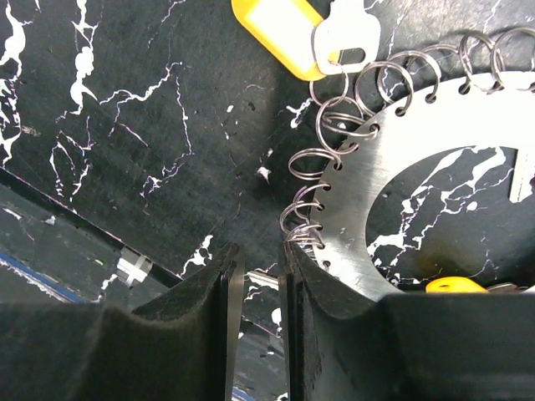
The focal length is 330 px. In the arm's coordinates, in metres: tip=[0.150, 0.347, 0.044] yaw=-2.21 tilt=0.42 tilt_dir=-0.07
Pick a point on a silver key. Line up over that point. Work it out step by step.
Silver key: pixel (519, 183)
Where the gripper would land: (263, 209)
Error right in the picture ≈ 0.114 m
Error up in the picture ≈ 0.028 m
Picture right, in the arm's axes = (cos(yaw), sin(yaw)) = (cos(-2.21), sin(-2.21)) = (-0.597, -0.803)
Picture up, in the arm's axes = (-sin(yaw), cos(yaw)) = (0.803, -0.597)
Move = error right × picture right + error up × picture up = 0.114 × (-0.597, -0.803) + 0.028 × (0.803, -0.597) = (-0.046, -0.108) m
New position = tip + move = (0.150, 0.347) + (-0.046, -0.108) = (0.104, 0.239) m
Distance to move = √((-0.046)² + (-0.108)²) = 0.117 m
Lined up already (within 0.02 m)? 0.117 ≥ 0.02, so no
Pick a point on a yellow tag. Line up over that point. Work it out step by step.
Yellow tag: pixel (446, 284)
Where the gripper would land: (263, 209)
Error right in the picture ≈ 0.097 m
Error up in the picture ≈ -0.026 m
Picture right, in the arm's axes = (cos(yaw), sin(yaw)) = (cos(-2.21), sin(-2.21)) = (-0.597, -0.803)
Picture up, in the arm's axes = (-sin(yaw), cos(yaw)) = (0.803, -0.597)
Move = error right × picture right + error up × picture up = 0.097 × (-0.597, -0.803) + (-0.026) × (0.803, -0.597) = (-0.079, -0.062) m
New position = tip + move = (0.150, 0.347) + (-0.079, -0.062) = (0.071, 0.285) m
Distance to move = √((-0.079)² + (-0.062)²) = 0.100 m
Lined up already (within 0.02 m)? 0.100 ≥ 0.02, so no
